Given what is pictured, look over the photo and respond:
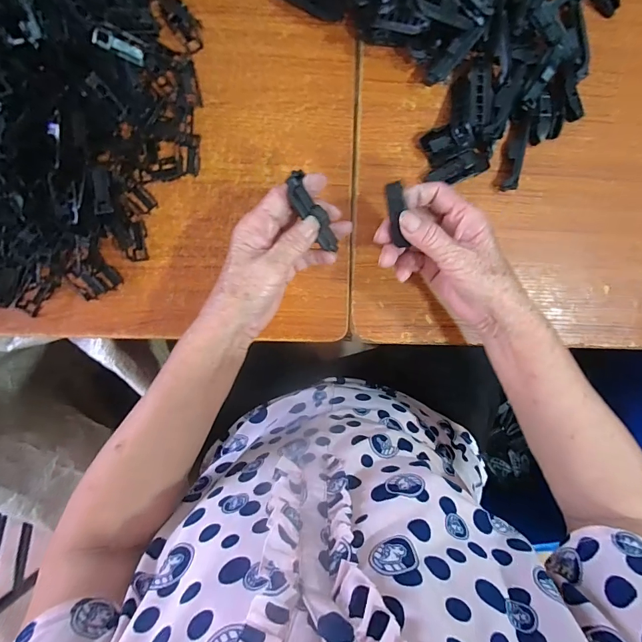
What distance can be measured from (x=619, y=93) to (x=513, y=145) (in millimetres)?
126

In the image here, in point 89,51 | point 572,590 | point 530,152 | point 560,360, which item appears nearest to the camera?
point 572,590

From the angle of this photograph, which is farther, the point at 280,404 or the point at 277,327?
the point at 280,404

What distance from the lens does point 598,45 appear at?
1.248 ft

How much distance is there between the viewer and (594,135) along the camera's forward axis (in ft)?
1.245

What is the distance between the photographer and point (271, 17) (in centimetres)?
37.5

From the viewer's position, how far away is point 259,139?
383mm

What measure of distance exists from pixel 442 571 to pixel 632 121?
46.0 cm

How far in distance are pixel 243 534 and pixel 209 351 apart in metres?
0.134

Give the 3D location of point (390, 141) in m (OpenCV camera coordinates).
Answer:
(0.070, -0.180, 0.382)

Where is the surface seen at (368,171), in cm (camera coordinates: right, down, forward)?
(4.8, -15.0, 38.4)

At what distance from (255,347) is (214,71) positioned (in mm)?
461

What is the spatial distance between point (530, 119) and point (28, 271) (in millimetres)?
508

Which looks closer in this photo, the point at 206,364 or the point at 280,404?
the point at 206,364

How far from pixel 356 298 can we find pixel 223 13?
30.2cm

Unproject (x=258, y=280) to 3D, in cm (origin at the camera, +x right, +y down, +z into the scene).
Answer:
(-4.6, -3.0, 29.1)

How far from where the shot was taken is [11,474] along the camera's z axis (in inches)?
18.00

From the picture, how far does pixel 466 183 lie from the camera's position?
393mm

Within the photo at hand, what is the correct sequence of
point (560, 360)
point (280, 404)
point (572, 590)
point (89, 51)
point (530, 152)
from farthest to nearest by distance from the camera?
point (280, 404) > point (530, 152) > point (89, 51) > point (560, 360) > point (572, 590)

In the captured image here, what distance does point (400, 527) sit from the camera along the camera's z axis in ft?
0.843

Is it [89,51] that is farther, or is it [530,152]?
[530,152]

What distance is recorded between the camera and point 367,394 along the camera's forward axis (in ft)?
1.517

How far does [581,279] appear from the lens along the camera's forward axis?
1.293ft
